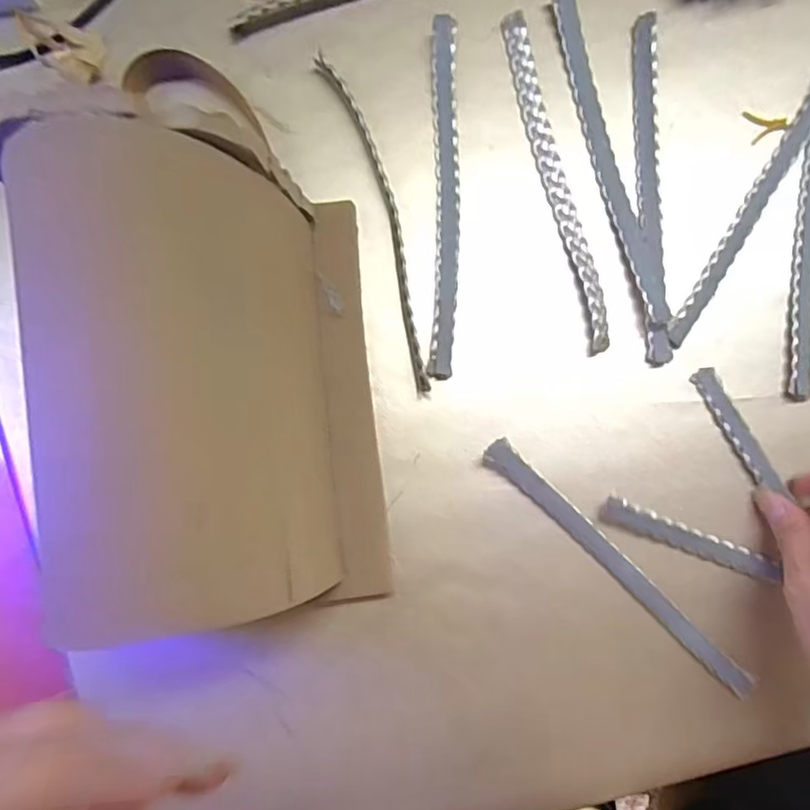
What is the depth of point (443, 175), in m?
0.327
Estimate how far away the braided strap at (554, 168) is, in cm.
33.7
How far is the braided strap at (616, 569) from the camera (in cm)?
33.2
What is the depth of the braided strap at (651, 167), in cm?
33.8
